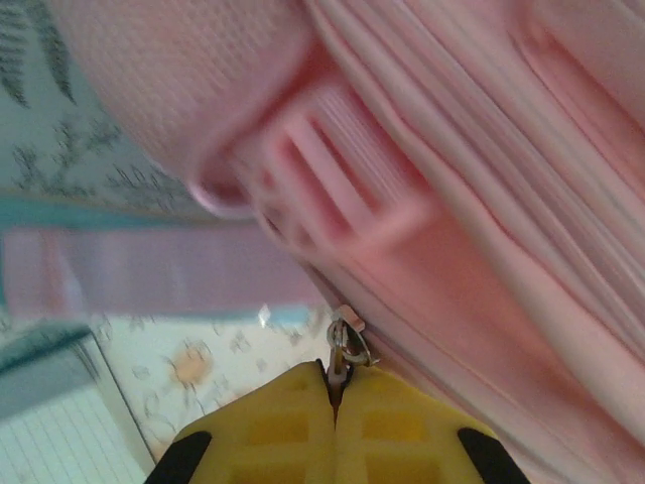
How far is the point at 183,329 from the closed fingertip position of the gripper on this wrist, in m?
0.107

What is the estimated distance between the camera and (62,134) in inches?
6.56

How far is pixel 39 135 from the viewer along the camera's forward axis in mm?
165

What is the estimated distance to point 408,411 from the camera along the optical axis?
0.071 metres

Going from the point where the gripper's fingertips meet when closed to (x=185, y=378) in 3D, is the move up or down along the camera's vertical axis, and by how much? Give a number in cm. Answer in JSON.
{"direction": "down", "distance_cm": 2.7}

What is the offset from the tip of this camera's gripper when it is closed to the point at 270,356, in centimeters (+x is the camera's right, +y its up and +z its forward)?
(-2.8, -1.9, 9.2)

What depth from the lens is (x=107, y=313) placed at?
0.552ft

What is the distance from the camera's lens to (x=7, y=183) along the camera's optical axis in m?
0.162

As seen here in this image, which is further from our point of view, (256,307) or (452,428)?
(256,307)

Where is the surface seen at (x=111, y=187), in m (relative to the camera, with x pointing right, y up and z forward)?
(-0.094, 0.024, 0.171)

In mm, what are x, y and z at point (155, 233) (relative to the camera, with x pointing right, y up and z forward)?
(-73, 4, 168)

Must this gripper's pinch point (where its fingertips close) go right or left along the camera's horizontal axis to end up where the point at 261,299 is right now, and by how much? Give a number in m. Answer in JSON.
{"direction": "left", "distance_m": 0.031}

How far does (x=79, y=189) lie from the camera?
168 millimetres

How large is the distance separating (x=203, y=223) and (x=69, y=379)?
8.1 cm

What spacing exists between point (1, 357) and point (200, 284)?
8.6 centimetres

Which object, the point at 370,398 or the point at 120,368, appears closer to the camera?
the point at 370,398

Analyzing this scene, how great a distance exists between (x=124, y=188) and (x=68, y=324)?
0.207 feet

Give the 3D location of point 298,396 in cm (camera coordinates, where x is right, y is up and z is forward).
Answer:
(-0.5, -3.0, 7.5)

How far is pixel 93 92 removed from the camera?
0.555 ft

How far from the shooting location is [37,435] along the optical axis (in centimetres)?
15.3

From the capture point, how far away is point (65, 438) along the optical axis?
155mm

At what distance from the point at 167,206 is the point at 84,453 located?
0.348 feet

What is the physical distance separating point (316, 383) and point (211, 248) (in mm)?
106

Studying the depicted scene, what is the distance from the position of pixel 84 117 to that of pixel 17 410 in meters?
0.122
